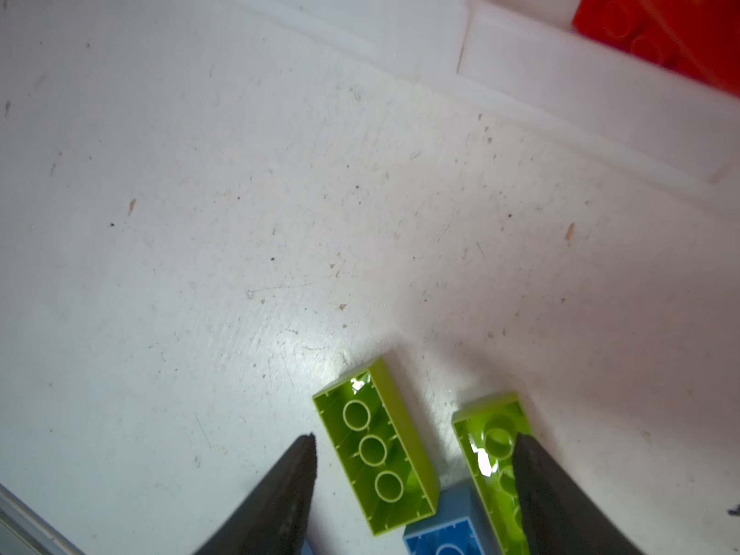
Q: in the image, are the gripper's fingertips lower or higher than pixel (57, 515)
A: higher
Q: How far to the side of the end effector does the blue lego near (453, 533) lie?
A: right 19mm
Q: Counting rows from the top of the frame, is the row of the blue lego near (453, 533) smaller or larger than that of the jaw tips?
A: larger
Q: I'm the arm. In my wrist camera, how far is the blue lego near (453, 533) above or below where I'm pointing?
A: down 63mm
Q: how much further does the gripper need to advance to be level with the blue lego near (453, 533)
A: around 10mm
